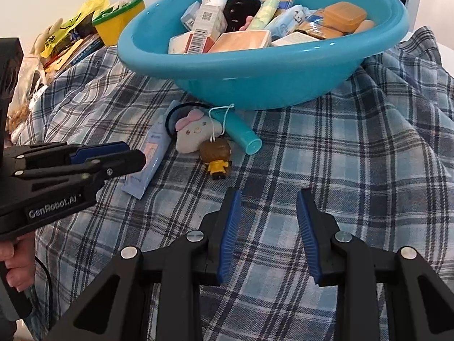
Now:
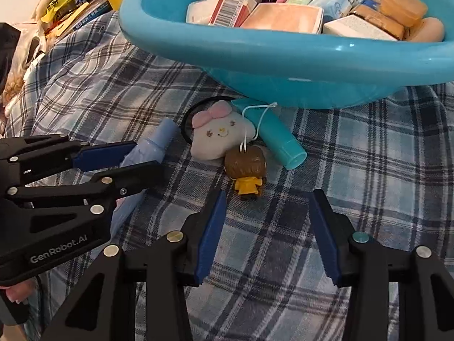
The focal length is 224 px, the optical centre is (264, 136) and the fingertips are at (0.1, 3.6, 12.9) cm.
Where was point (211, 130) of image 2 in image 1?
[189, 129]
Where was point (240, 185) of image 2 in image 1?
[211, 167]
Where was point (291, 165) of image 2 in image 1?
[249, 150]
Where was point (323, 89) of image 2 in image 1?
[274, 90]
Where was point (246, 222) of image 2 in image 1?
[218, 196]
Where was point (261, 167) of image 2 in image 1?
[226, 152]
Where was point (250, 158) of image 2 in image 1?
[217, 146]
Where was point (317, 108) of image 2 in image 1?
[272, 108]
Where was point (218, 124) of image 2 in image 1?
[193, 125]
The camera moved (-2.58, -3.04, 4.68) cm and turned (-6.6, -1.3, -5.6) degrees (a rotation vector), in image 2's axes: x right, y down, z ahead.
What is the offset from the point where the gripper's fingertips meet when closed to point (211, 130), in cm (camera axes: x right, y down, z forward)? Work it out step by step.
Same point in image 1: (189, 129)
Lens distortion: small
With the camera's turn undone = (189, 129) rotated by (6.6, 1.3, 5.6) degrees = (196, 96)
Parallax in y = 96 - 130 = -34 px
Pixels from centre = 96 - 136 = -40 px
Depth = (focal length * move down - pixels from centre * move ahead) / parallax = (224 * (-3.04) - (-40) * 4.68) / (-34) = (-680.96 - (-187.2)) / (-34) = -493.76 / (-34) = 14.5 cm
Right of the camera = (x - centre x) * depth / focal length = (211 - 264) * 14.5 / 224 = -3.4 cm
Down from the camera = (y - centre y) * depth / focal length = (130 - 136) * 14.5 / 224 = -0.4 cm
From the fingertips = (right, down, depth) - fingertips = (-3.4, -0.4, 14.5) - (0.1, 3.6, 12.9) = (-3.5, -4.0, 1.6) cm
Would closing now pinch that exact spot? no
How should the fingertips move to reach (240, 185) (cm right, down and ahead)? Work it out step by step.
Same point in image 1: (211, 167)
Lens distortion: small
With the camera's turn undone = (211, 167) rotated by (6.6, 1.3, 5.6) degrees = (215, 136)
Parallax in y = 136 - 185 = -49 px
Pixels from centre = 136 - 136 = 0 px
Depth = (focal length * move down - pixels from centre * move ahead) / parallax = (224 * (-3.04) - 0 * 4.68) / (-49) = (-680.96 - 0) / (-49) = -680.96 / (-49) = 13.9 cm
Right of the camera = (x - centre x) * depth / focal length = (240 - 264) * 13.9 / 224 = -1.5 cm
Down from the camera = (y - centre y) * depth / focal length = (185 - 136) * 13.9 / 224 = 3.0 cm
From the fingertips = (right, down, depth) - fingertips = (-1.5, 3.0, 13.9) - (0.1, 3.6, 12.9) = (-1.6, -0.6, 1.0) cm
Would closing now pinch that exact spot? maybe
